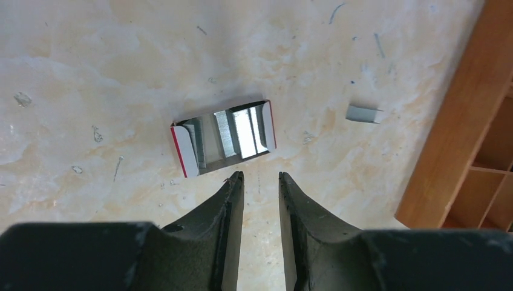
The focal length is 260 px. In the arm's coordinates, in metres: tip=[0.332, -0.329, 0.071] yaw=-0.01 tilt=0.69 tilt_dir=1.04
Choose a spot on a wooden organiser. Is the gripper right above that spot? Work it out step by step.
Wooden organiser: at (470, 145)
Where the gripper would land: (234, 153)
Offset right in the picture: about 0.231 m
Offset up in the picture: about -0.010 m (measured in the arm's xy plane; from this camera angle, the point appears above the landing spot)
Picture right, in the arm's axes = (cos(yaw), sin(yaw)) = (cos(-0.01), sin(-0.01)) = (1.000, -0.010)
Picture up, in the arm's axes = (-sin(yaw), cos(yaw)) = (0.010, 1.000)
Move = offset right * picture right + offset up * picture up = 0.231 * (1.000, -0.010) + (-0.010) * (0.010, 1.000) = (0.231, -0.012) m
New position = tip + move = (0.332, -0.329) + (0.231, -0.012) = (0.563, -0.341) m
Length of the move = sqrt(0.231^2 + (-0.012)^2) = 0.231 m
Lined up (within 0.02 m)? 0.231 >= 0.02, so no
